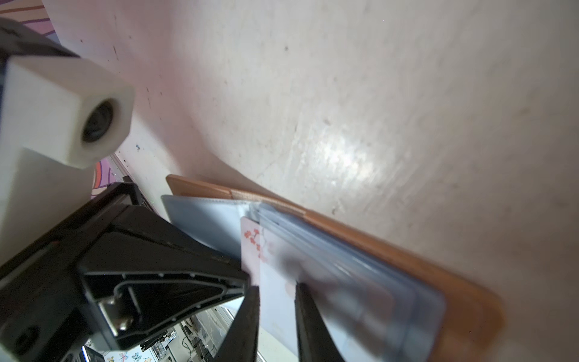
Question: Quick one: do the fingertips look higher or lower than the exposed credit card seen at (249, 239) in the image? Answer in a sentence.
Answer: The fingertips are lower in the image.

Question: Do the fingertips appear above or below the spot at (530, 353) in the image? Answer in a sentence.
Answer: The fingertips appear above the spot at (530, 353) in the image.

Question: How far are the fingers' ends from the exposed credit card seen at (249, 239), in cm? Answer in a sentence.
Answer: Distance from the claw tips to the exposed credit card seen at (249, 239) is estimated at 3.2cm.

